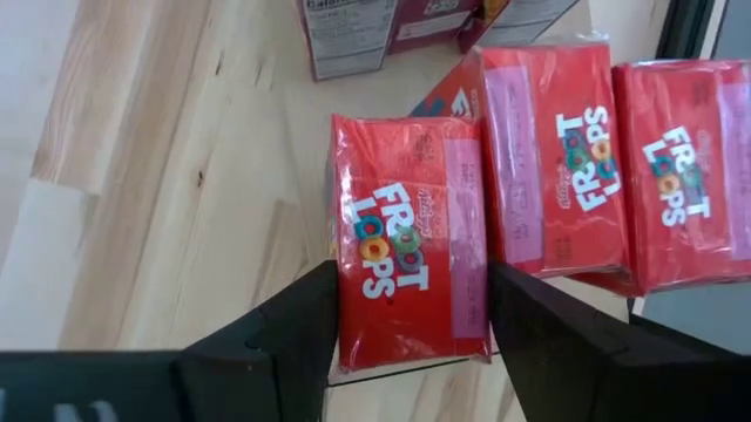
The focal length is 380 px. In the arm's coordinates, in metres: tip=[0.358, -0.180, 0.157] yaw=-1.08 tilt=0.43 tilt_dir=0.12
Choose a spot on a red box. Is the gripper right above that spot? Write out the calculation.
Red box: at (407, 216)
Spot straight below the gripper: (413, 277)
Error right in the picture: about -0.005 m
Error up in the picture: about 0.016 m
Picture right, in the arm's axes = (cos(yaw), sin(yaw)) = (cos(-1.08), sin(-1.08)) = (0.471, -0.882)
Picture up, in the arm's axes = (-sin(yaw), cos(yaw)) = (0.882, 0.471)
Move = error right * picture right + error up * picture up = -0.005 * (0.471, -0.882) + 0.016 * (0.882, 0.471) = (0.012, 0.012) m
Target = tip + move = (0.358, -0.180) + (0.012, 0.012) = (0.370, -0.168) m
Length of the move = sqrt(0.012^2 + 0.012^2) = 0.017 m
Lined up (within 0.02 m)? 0.017 < 0.02, so yes
